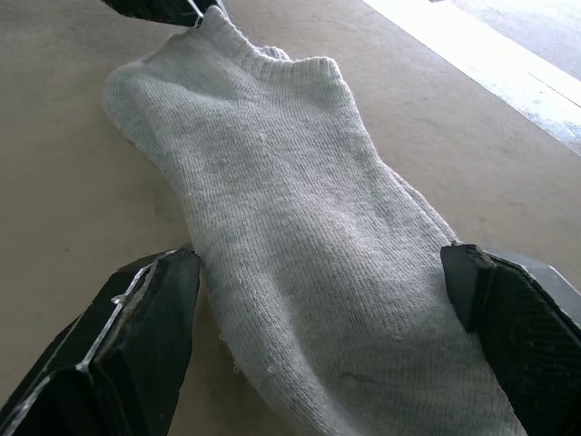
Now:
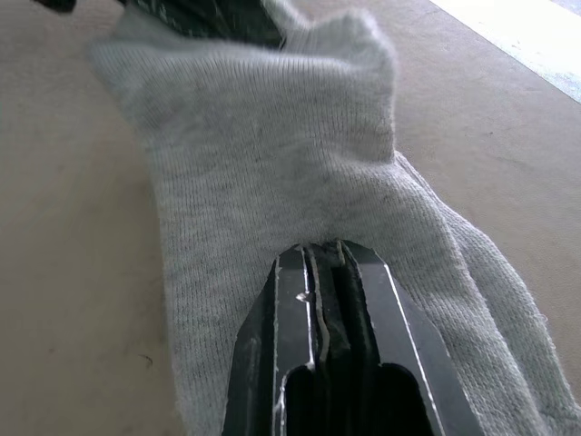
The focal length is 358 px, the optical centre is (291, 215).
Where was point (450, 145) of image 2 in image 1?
[381, 109]
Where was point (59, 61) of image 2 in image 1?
[47, 37]
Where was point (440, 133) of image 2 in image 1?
[374, 101]
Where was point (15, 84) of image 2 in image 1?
[7, 55]
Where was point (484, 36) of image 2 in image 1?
[409, 33]
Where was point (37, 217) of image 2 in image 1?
[44, 158]
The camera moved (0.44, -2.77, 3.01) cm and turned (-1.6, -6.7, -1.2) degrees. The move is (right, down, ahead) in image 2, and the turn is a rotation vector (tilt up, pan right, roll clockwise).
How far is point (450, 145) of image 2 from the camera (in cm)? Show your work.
In image 1: (381, 109)
Lens distortion: small
Corrected for the turn = (381, 109) rotated by (1.6, 6.7, 1.2) degrees = (431, 96)
Shift in y = 96 − 145 = -49 px
Pixels from centre = 96 − 215 = -119 px
Depth = (focal length × move down − pixels from centre × move ahead) ÷ shift = (358 × (-2.77) − (-119) × 3.01) ÷ (-49) = (-991.66 − (-358.19)) ÷ (-49) = -633.47 ÷ (-49) = 12.9 cm
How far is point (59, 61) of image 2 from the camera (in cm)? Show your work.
In image 1: (47, 37)
Lens distortion: small
Corrected for the turn = (47, 37) rotated by (1.6, 6.7, 1.2) degrees = (105, 33)
Shift in x = 105 − 59 = 46 px
Pixels from centre = 105 − 291 = -186 px
Depth = (focal length × move right − pixels from centre × move ahead) ÷ shift = (358 × 0.44 − (-186) × 3.01) ÷ 46 = (157.52 − (-559.86)) ÷ 46 = 717.38 ÷ 46 = 15.6 cm
